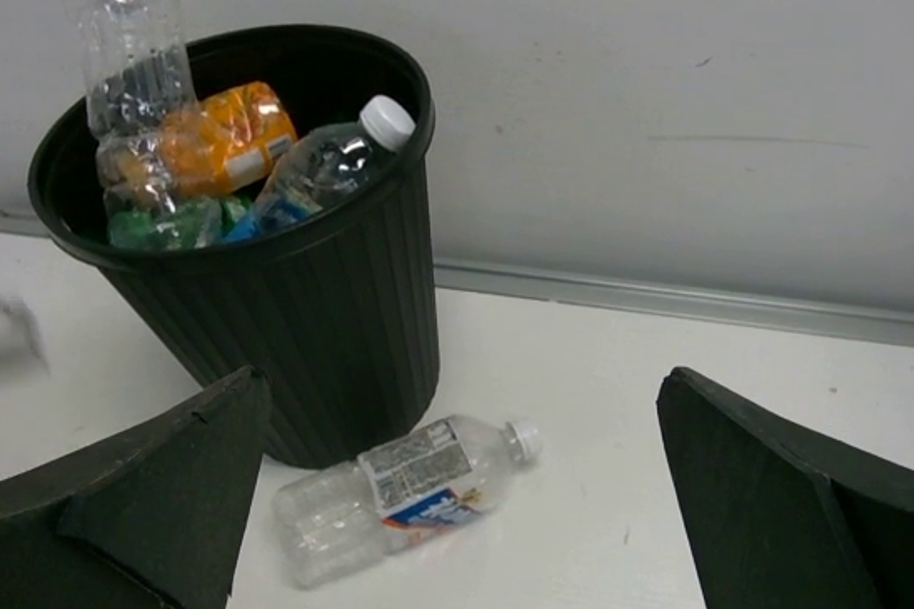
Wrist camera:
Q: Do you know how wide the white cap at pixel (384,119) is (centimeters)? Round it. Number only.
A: 3
